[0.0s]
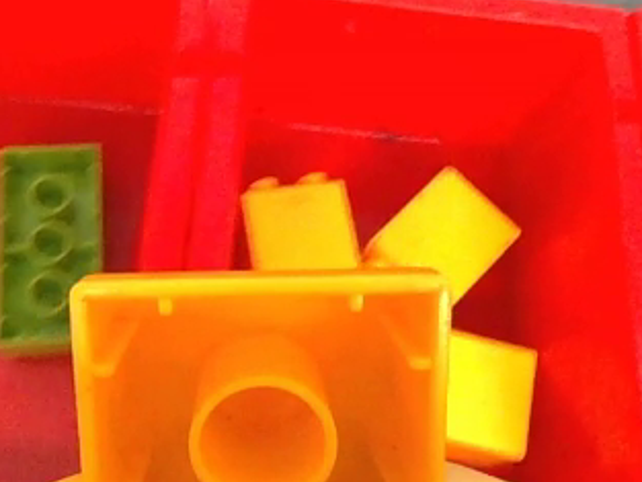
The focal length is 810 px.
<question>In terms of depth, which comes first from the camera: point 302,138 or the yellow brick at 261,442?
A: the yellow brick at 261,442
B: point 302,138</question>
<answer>A</answer>
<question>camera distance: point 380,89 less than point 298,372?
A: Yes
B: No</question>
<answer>B</answer>
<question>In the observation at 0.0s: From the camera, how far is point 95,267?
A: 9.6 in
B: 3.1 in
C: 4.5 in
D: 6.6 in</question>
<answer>A</answer>
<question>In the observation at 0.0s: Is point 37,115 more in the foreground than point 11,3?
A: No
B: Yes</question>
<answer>A</answer>
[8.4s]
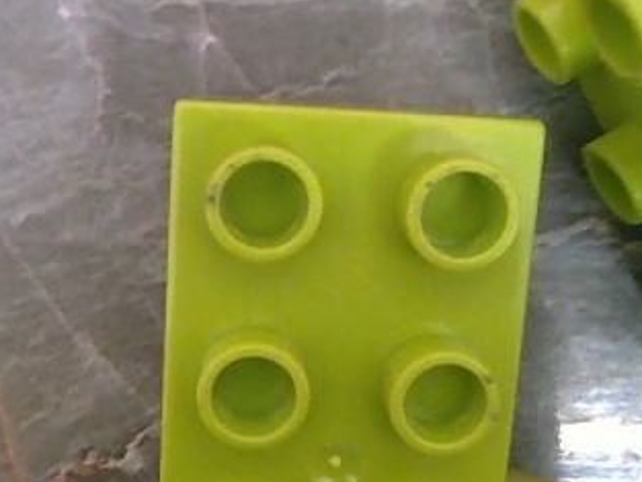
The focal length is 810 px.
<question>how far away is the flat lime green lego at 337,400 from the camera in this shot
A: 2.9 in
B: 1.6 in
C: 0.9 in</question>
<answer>A</answer>
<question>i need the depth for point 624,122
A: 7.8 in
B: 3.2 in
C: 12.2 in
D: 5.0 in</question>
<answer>B</answer>
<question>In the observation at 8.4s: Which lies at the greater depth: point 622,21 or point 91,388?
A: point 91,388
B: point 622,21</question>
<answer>A</answer>
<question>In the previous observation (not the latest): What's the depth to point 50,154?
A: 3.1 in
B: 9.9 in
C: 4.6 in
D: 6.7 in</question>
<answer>B</answer>
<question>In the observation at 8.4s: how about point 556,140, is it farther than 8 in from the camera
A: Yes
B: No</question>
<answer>B</answer>
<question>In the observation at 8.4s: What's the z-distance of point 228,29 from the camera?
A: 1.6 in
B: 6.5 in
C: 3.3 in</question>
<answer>C</answer>
